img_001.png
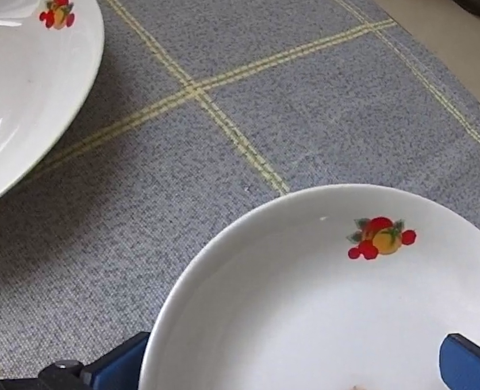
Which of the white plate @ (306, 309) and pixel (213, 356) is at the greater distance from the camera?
white plate @ (306, 309)

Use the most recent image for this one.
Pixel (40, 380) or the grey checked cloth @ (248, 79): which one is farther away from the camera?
grey checked cloth @ (248, 79)

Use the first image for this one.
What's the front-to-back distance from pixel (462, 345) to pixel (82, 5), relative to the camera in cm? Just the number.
7.8

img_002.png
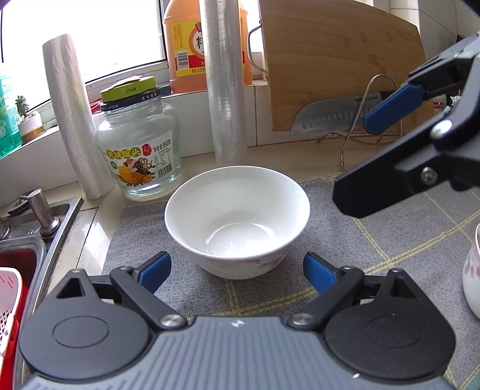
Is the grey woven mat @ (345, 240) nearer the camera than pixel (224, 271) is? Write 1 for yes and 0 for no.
0

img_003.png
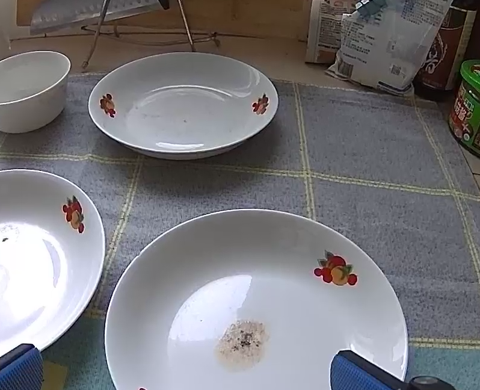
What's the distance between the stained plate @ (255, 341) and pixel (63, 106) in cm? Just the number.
31.5

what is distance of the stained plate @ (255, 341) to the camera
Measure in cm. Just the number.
27.1

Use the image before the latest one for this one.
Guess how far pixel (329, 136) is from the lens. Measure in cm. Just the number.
39.6

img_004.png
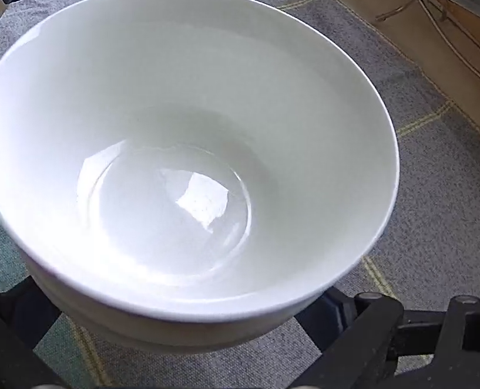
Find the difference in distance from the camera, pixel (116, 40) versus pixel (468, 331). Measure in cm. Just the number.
4.2

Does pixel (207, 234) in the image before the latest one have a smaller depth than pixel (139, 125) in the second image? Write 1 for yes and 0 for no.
0

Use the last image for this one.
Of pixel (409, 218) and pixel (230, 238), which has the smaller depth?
pixel (230, 238)

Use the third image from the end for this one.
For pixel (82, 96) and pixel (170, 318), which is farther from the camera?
pixel (82, 96)

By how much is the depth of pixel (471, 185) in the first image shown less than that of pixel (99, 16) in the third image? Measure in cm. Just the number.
26.0

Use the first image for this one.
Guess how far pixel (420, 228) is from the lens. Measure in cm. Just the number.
17.5

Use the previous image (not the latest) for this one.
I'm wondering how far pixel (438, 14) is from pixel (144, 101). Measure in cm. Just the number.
33.8

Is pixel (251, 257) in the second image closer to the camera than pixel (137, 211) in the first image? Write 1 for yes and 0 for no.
1

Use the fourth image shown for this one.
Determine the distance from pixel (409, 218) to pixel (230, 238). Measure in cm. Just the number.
17.6

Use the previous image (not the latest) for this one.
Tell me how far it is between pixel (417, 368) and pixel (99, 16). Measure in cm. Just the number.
48.8

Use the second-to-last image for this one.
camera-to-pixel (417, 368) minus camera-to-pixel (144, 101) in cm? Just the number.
-18.7

